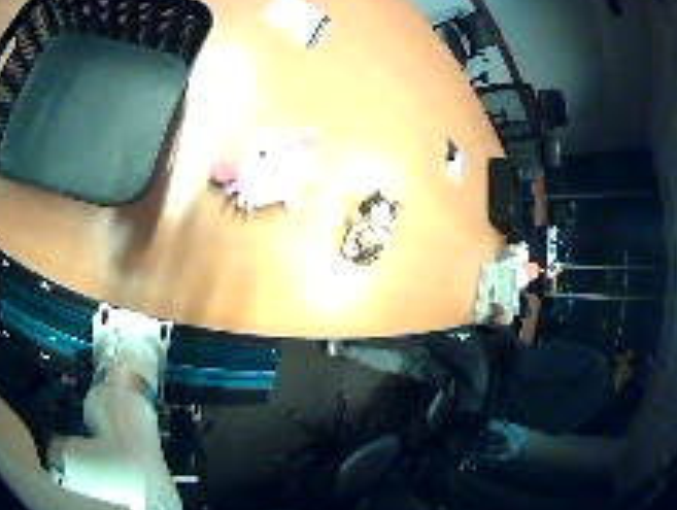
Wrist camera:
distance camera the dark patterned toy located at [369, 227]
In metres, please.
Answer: Somewhere near 0.502 m.
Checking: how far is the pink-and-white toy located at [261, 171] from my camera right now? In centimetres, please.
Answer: Approximately 30.8 cm.
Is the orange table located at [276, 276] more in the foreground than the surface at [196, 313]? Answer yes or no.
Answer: No
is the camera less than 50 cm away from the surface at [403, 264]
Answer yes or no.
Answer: No
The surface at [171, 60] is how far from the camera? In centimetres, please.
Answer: Somewhere near 24.3 cm.
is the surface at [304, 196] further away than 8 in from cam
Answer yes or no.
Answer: Yes
